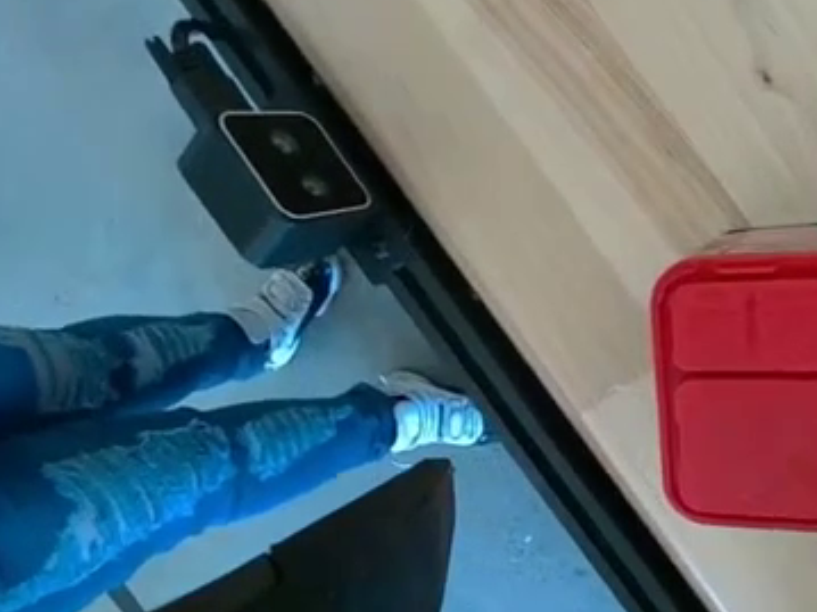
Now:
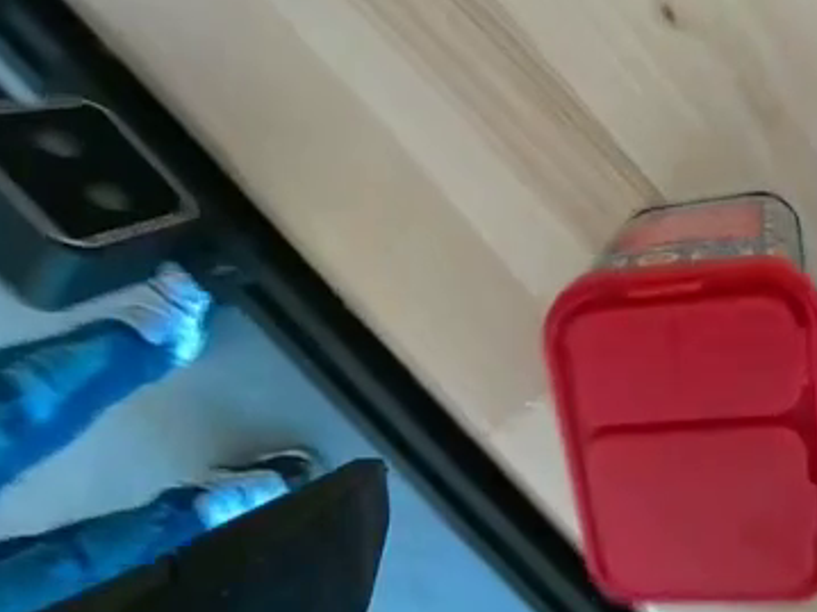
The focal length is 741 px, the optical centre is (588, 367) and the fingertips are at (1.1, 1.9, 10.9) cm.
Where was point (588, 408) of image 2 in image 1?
[679, 357]
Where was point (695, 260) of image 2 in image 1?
[771, 251]
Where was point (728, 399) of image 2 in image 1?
[786, 357]
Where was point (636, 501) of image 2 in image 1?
[709, 434]
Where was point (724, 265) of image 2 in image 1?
[793, 254]
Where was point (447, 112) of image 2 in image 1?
[581, 144]
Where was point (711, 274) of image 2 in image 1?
[782, 260]
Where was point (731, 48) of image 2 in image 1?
[815, 110]
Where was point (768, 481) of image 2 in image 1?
[810, 424]
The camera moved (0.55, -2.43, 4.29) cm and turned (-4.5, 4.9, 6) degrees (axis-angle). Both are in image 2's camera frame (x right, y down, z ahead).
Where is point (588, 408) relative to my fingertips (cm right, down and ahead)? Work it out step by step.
Match in image 1: (679, 357)
Lens distortion: small
With the camera's turn undone = (679, 357) rotated by (4.5, -4.9, -6) degrees = (611, 293)
Disparity in y = 293 - 408 = -115 px
Pixels from centre = 293 - 367 = -74 px
Depth = (focal length * move down - pixels from centre * move ahead) / disparity = (741 * (-2.43) - (-74) * 4.29) / (-115) = (-1800.63 - (-317.46)) / (-115) = -1483.17 / (-115) = 12.9 cm
Right of the camera = (x - centre x) * depth / focal length = (588 - 588) * 12.9 / 741 = 0.0 cm
Down from the camera = (y - centre y) * depth / focal length = (408 - 367) * 12.9 / 741 = 0.7 cm
From the fingertips = (right, down, depth) - fingertips = (0.0, 0.7, 12.9) - (1.1, 1.9, 10.9) = (-1.1, -1.2, 2.0) cm
Is that point where the fingertips would close? no
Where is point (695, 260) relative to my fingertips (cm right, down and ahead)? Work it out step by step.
Match in image 1: (771, 251)
Lens distortion: small
With the camera's turn undone = (771, 251) rotated by (4.5, -4.9, -6) degrees = (691, 178)
Disparity in y = 178 - 260 = -82 px
Pixels from centre = 178 - 367 = -189 px
Depth = (focal length * move down - pixels from centre * move ahead) / disparity = (741 * (-2.43) - (-189) * 4.29) / (-82) = (-1800.63 - (-810.81)) / (-82) = -989.82 / (-82) = 12.1 cm
Right of the camera = (x - centre x) * depth / focal length = (695 - 588) * 12.1 / 741 = 1.7 cm
Down from the camera = (y - centre y) * depth / focal length = (260 - 367) * 12.1 / 741 = -1.7 cm
From the fingertips = (right, down, depth) - fingertips = (1.7, -1.7, 12.1) - (1.1, 1.9, 10.9) = (0.6, -3.6, 1.2) cm
Is that point where the fingertips would close? no
